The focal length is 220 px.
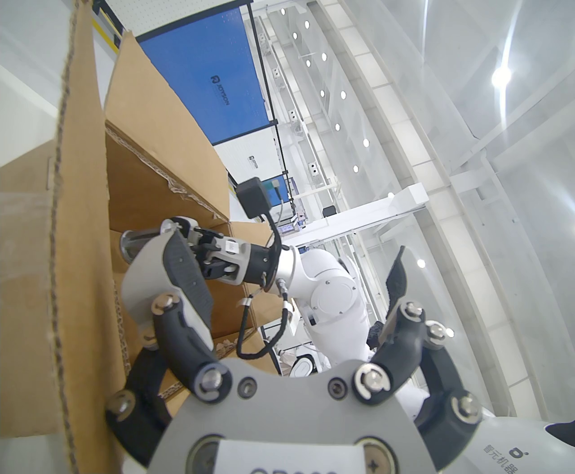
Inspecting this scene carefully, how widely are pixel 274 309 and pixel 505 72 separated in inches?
203.84

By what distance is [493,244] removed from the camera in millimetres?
4218

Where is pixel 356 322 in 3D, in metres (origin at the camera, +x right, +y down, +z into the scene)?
(0.096, 0.129, 0.320)

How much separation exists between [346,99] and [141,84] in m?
7.439

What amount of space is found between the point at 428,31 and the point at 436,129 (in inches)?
75.97

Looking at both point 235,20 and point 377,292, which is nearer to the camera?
point 235,20

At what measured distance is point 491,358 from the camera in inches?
165.98

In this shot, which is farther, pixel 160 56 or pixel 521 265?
pixel 521 265

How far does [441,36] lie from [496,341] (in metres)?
6.177

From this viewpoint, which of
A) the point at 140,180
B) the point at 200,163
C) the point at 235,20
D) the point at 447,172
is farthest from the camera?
the point at 447,172

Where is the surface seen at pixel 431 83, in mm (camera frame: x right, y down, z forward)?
(2919, -3255, 4298)

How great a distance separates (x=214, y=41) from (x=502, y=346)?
6811 millimetres

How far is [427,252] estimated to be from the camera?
17.111 feet

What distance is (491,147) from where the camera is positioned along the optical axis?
12.470 ft

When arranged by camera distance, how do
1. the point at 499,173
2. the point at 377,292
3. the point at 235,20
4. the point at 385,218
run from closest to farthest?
the point at 235,20 < the point at 499,173 < the point at 385,218 < the point at 377,292

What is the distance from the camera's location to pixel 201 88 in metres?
2.150

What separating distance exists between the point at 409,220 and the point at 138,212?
6165 millimetres

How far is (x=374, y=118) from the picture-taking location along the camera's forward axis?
18.141 ft

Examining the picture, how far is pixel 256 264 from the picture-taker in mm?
291

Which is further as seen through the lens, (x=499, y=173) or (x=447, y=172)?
(x=447, y=172)

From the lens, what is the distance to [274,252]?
0.952ft

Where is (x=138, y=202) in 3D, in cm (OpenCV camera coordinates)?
(-21.2, -4.8, 28.7)

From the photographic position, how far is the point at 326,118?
24.834 ft
